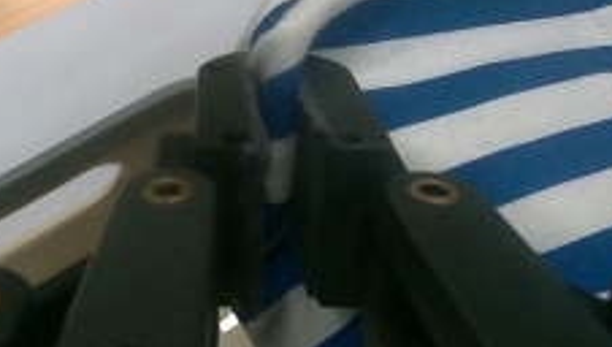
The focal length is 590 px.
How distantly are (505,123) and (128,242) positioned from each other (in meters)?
0.083

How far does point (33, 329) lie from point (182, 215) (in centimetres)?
2.2

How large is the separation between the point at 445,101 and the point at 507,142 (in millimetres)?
14

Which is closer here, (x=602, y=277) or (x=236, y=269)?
(x=236, y=269)

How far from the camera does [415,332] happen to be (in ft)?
0.261

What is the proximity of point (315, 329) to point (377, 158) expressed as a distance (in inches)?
1.16

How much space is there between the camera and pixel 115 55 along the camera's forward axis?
0.283m

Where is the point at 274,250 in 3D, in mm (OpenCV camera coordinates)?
(-6, 13, 100)

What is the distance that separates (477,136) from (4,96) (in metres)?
0.233

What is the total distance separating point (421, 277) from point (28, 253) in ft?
0.519

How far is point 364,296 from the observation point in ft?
0.294

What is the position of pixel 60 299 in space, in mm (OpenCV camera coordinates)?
(-31, 16, 70)

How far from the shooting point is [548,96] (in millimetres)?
129

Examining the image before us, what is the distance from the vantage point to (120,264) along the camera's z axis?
6.4 cm

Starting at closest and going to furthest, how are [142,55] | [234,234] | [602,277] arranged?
1. [234,234]
2. [602,277]
3. [142,55]

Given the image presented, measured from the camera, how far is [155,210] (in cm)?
7.3

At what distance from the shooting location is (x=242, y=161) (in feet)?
0.276

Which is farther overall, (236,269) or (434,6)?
(434,6)

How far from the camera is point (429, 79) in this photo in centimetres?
12.4

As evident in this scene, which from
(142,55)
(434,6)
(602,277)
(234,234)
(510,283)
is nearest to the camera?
(510,283)

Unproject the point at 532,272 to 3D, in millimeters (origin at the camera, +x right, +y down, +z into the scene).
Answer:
(24, 11, 68)

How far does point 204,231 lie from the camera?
7.1cm
